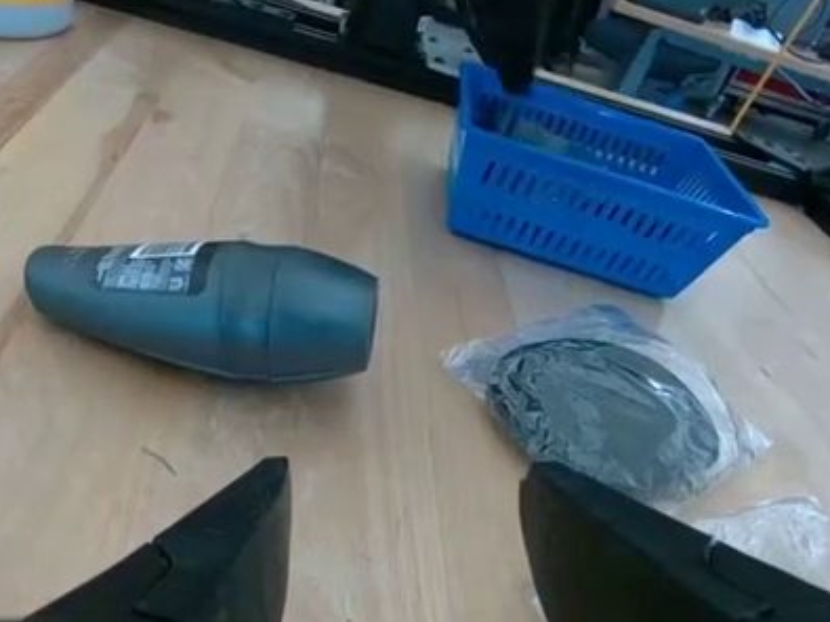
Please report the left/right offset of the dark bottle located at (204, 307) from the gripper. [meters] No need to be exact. left 0.05 meters
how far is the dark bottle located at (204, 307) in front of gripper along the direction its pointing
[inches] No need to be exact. 4 inches
